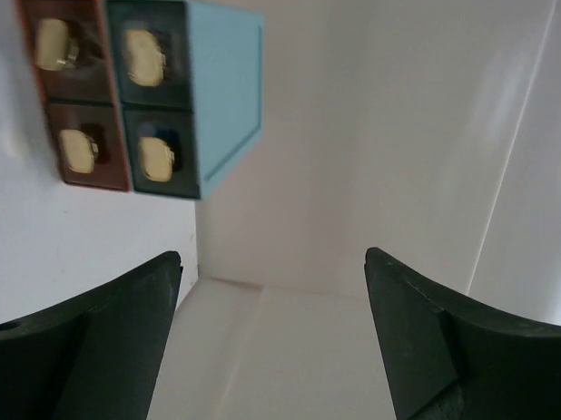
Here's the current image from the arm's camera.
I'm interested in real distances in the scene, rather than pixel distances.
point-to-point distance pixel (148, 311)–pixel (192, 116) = 0.213 m.
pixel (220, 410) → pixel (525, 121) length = 0.634 m.
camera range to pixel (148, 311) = 0.115 m.
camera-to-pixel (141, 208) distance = 0.498 m.
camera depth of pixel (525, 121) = 0.557 m.
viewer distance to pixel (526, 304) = 0.666 m.
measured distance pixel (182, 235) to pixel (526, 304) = 0.657 m.
